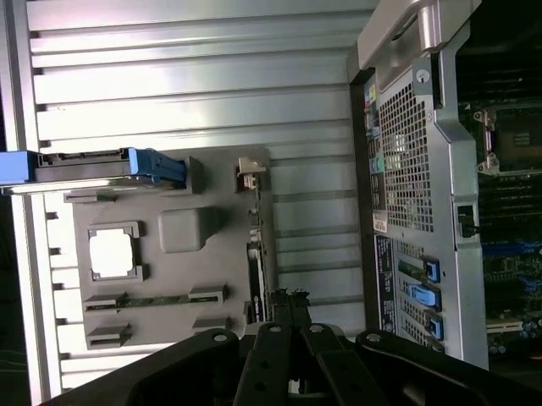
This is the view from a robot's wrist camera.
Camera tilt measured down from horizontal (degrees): 89
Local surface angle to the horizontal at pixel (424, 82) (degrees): 5
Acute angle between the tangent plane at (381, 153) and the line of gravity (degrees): 2
